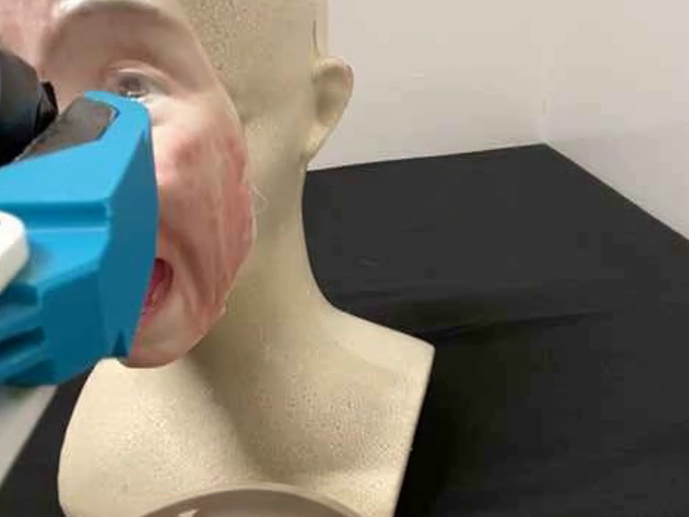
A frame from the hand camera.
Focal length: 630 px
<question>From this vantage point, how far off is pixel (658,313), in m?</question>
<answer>0.503 metres, roughly.</answer>
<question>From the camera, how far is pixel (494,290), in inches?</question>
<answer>Pixel (494,290) sits about 22.3 inches away.</answer>
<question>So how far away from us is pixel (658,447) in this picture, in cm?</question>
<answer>It's about 37.9 centimetres away.</answer>
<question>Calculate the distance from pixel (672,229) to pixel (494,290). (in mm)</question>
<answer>roughly 215 millimetres</answer>
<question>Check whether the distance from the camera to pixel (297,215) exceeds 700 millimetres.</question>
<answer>no</answer>
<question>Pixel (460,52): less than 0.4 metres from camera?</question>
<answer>no</answer>
